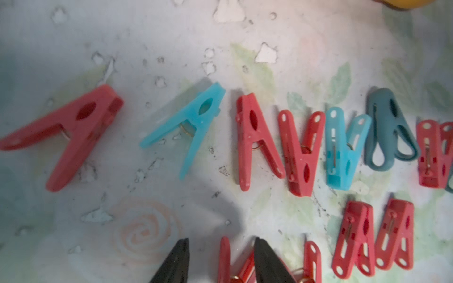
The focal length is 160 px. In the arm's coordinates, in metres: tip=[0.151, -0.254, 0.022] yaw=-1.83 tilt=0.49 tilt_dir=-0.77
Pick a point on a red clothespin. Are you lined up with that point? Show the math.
Red clothespin: pixel (84, 118)
Where the gripper would land: (218, 231)
Gap right in the picture ≈ -0.071 m
Gap up in the picture ≈ 0.067 m
Picture right, in the arm's axes = (cos(yaw), sin(yaw)) = (cos(-1.83), sin(-1.83)) = (-0.256, -0.967)
Picture up, in the arm's axes = (-sin(yaw), cos(yaw)) = (0.967, -0.256)
Move = gap right × picture right + gap up × picture up = -0.071 × (-0.256, -0.967) + 0.067 × (0.967, -0.256) = (0.083, 0.052) m
Target = tip + move = (0.151, -0.254) + (0.083, 0.052) = (0.234, -0.202) m
Distance to move = √(0.083² + 0.052²) = 0.098 m
Lined up (within 0.02 m)? 0.098 ≥ 0.02, so no
